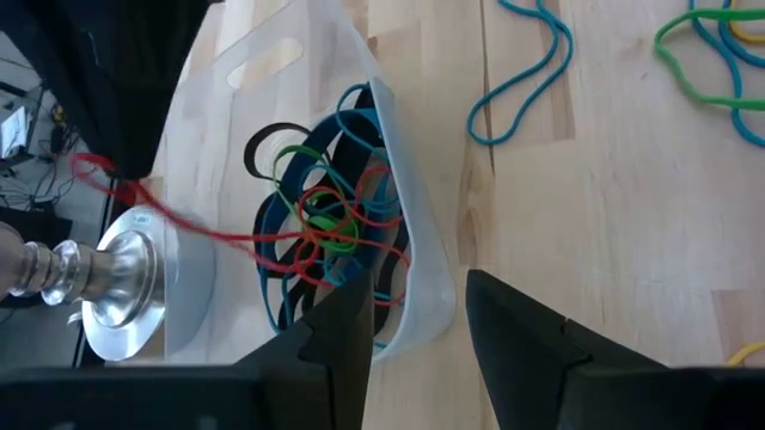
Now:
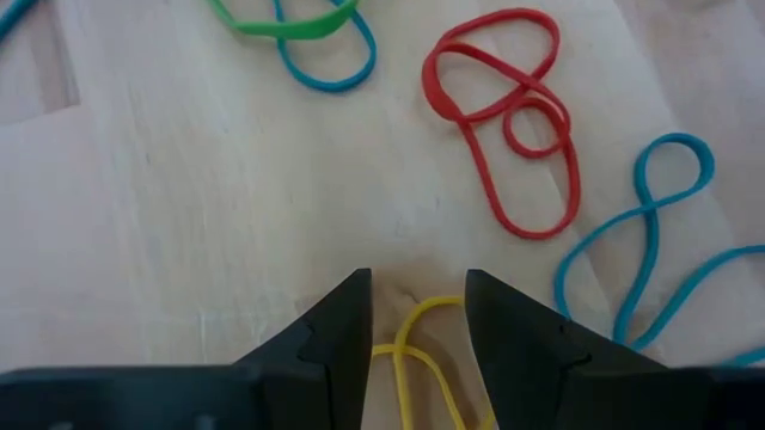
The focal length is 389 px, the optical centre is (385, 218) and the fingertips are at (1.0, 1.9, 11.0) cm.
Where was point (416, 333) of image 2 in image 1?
out of view
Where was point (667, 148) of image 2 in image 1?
out of view
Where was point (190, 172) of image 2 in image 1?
[644, 189]
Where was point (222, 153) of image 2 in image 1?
[670, 180]
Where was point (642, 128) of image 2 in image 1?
out of view
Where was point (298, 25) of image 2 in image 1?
[755, 102]
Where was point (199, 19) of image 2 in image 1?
[665, 91]
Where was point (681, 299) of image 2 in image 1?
out of view
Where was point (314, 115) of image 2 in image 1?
[751, 162]
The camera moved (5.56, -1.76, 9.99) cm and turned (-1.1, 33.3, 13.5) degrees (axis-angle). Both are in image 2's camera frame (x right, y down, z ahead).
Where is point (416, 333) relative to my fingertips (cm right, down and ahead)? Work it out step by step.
In image 1: out of view, so can't triangulate
Estimated depth ≈ 11.0 cm
Right of the camera = (x − centre x) × depth ÷ focal length = (416 − 385) × 11.0 ÷ 389 = 0.9 cm
Down from the camera = (y − centre y) × depth ÷ focal length = (333 − 218) × 11.0 ÷ 389 = 3.3 cm
From the fingertips = (right, down, depth) − fingertips = (0.9, 3.3, 11.0) − (1.0, 1.9, 11.0) = (-0.1, 1.4, 0.0) cm
Would closing now pinch that exact spot? maybe
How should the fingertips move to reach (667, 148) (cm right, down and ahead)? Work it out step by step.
In image 1: out of view, so can't triangulate
Estimated depth ≈ 12.2 cm
Right of the camera ≈ 9.0 cm
Down from the camera ≈ -2.2 cm
From the fingertips = (right, down, depth) − fingertips = (9.0, -2.2, 12.2) − (1.0, 1.9, 11.0) = (8.0, -4.1, 1.2) cm
Would closing now pinch that exact spot? no
